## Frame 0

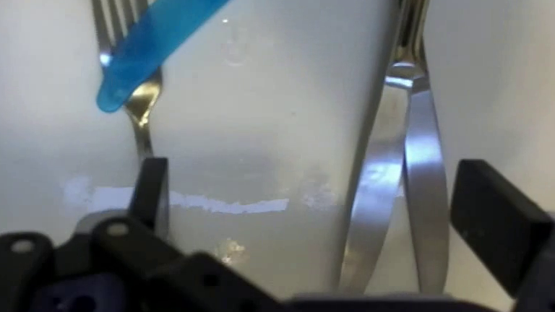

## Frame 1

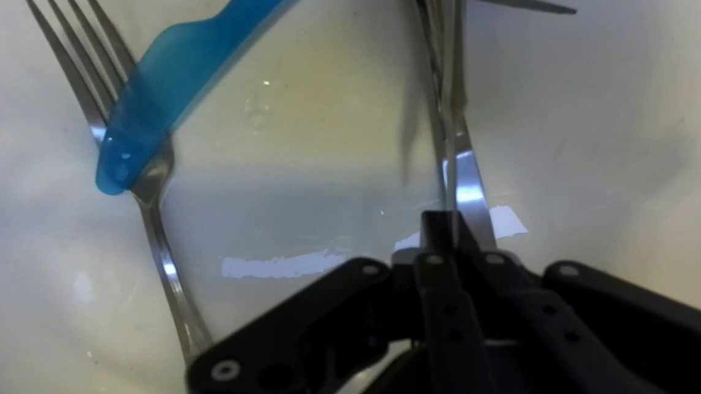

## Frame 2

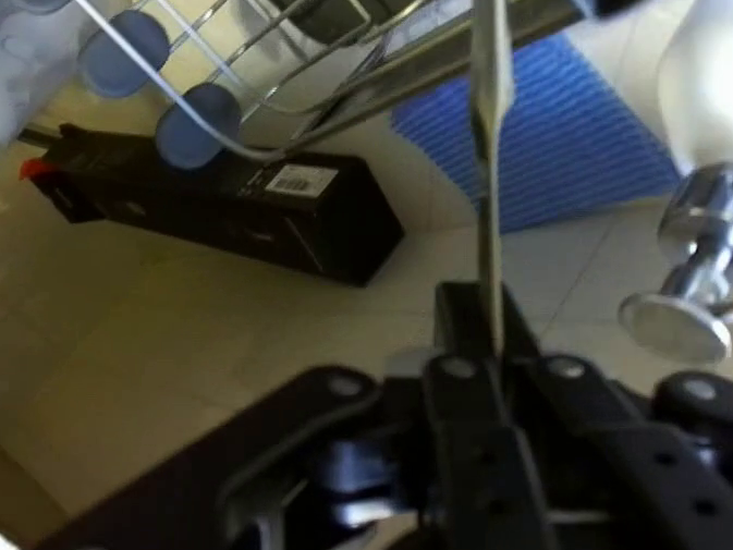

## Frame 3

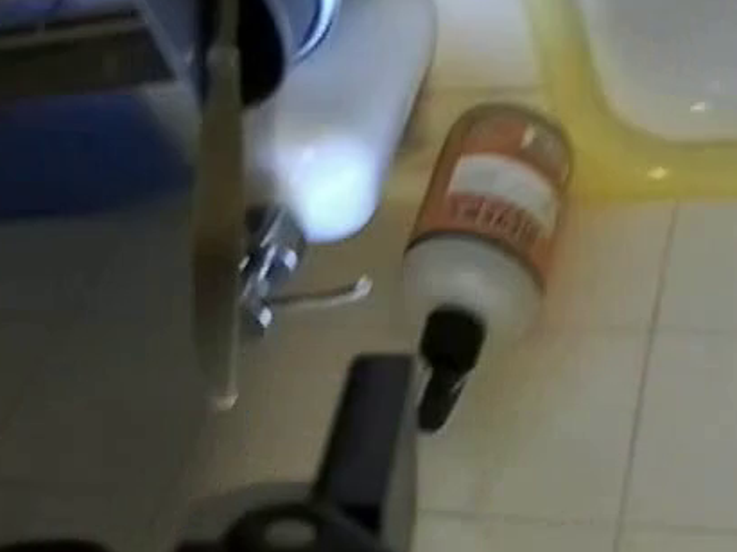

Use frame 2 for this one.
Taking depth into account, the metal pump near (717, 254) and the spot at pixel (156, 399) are 0.661 m apart.
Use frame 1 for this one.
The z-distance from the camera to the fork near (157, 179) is 0.188 m.
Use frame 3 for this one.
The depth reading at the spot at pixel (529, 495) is 0.569 m.
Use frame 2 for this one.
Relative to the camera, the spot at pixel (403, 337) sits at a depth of 0.568 m.
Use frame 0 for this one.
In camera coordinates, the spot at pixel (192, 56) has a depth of 0.247 m.
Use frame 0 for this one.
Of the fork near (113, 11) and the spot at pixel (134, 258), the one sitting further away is the fork near (113, 11).
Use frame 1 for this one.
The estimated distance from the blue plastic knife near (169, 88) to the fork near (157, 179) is 0.039 m.
